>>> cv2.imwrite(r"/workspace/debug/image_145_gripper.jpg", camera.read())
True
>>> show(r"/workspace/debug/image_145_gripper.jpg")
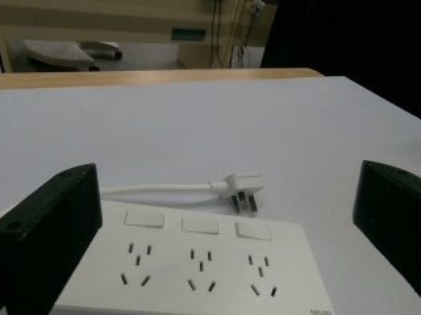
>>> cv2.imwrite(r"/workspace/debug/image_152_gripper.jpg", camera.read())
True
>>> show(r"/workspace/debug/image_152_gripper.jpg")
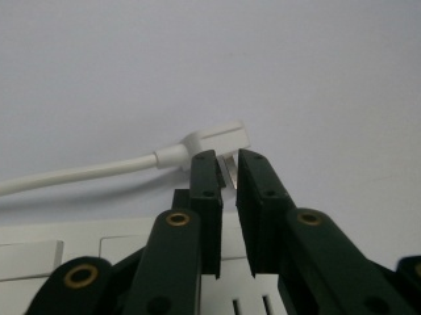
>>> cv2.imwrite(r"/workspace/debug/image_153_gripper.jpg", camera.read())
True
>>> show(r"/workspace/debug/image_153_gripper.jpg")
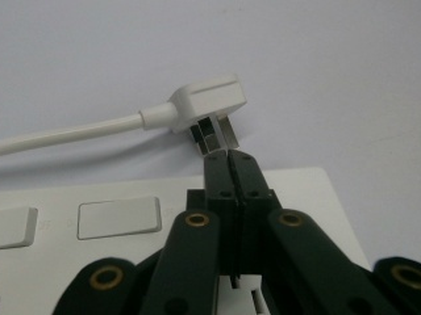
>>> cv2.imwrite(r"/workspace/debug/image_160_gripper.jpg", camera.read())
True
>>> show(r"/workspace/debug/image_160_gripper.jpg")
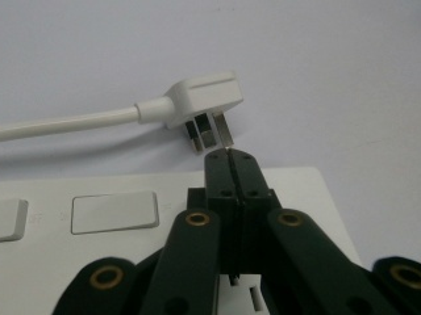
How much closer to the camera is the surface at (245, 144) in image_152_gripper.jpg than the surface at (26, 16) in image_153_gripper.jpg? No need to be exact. 41 mm.
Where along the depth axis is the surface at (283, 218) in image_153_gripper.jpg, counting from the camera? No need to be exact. 73 mm.
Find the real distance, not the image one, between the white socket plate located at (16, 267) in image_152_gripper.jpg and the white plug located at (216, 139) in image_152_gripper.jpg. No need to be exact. 103 mm.
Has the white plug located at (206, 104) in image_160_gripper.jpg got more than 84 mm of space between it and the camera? Yes.
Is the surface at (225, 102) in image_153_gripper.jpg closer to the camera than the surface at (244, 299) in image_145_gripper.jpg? Yes.
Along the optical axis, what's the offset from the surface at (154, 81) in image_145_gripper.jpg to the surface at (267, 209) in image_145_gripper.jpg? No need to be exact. -218 mm.
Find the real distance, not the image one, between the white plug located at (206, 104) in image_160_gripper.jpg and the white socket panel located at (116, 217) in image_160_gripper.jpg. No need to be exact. 65 mm.
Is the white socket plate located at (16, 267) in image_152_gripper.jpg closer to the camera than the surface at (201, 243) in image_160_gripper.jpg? No.
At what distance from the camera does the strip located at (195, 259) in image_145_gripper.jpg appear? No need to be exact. 204 mm.
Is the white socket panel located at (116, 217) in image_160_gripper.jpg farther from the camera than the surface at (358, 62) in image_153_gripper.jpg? No.
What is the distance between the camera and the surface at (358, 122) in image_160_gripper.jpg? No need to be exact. 203 mm.
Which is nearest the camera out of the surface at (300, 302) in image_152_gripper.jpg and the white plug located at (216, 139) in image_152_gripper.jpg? The surface at (300, 302) in image_152_gripper.jpg.
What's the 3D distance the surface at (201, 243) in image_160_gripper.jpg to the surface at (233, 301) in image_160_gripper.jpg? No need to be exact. 36 mm.
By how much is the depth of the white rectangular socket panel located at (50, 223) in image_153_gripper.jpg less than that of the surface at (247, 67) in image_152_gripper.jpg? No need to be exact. 161 mm.
